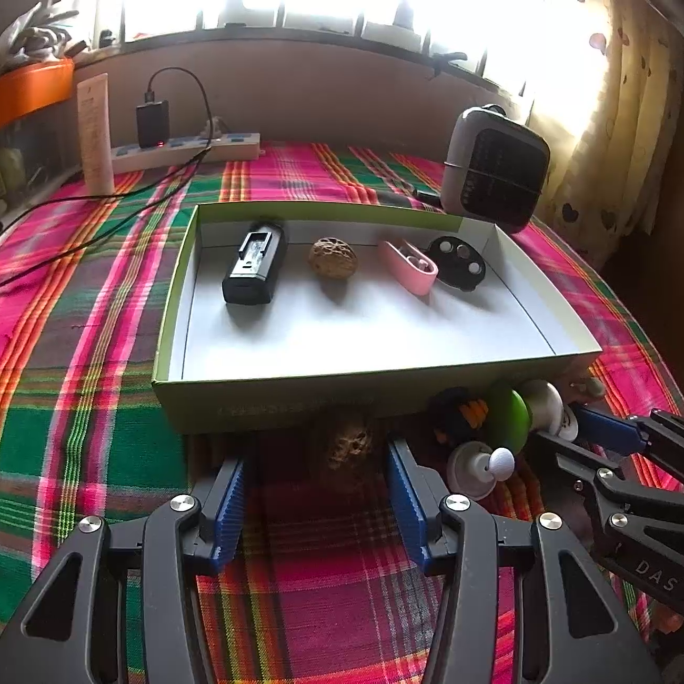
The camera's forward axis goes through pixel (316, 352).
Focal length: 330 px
Could you estimate the x, y, z coordinates of the walnut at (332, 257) relative to the camera? I'd like them in centimetres, and the axes are x forward, y left, z up.
(18.3, -0.8, 5.8)
Report the vector from the camera to the power strip as three numbers in centimetres, with axes x forward, y left, z up.
(34.3, 10.7, 27.2)
Give the position of the pink clip in the camera frame (x forward, y left, z up), in centimetres.
(19.4, -6.0, 5.6)
